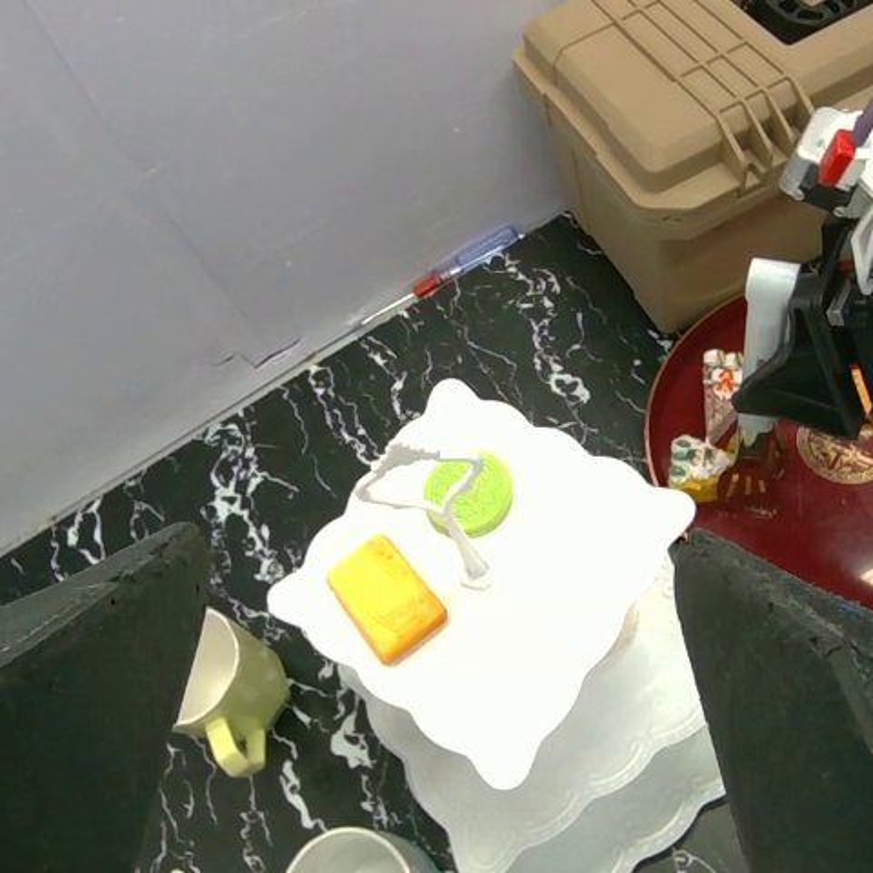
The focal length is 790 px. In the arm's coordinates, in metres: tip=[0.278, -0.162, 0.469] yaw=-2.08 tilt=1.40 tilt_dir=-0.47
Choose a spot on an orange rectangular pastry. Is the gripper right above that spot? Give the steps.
Orange rectangular pastry: pixel (393, 608)
Going straight down, the gripper lands at: (555, 723)
Gap right in the image: about -0.070 m
Gap up in the image: about 0.054 m
Image right, in the arm's axes = (cos(yaw), sin(yaw)) = (cos(-2.08), sin(-2.08)) = (-0.487, -0.873)
Image up, in the arm's axes = (-sin(yaw), cos(yaw)) = (0.873, -0.487)
Move = gap right * image right + gap up * image up = -0.070 * (-0.487, -0.873) + 0.054 * (0.873, -0.487) = (0.081, 0.035) m
Goal = tip + move = (0.278, -0.162) + (0.081, 0.035) = (0.359, -0.127) m
Length of the move = sqrt(0.081^2 + 0.035^2) = 0.088 m
Lined up (within 0.02 m)? 0.088 >= 0.02, so no
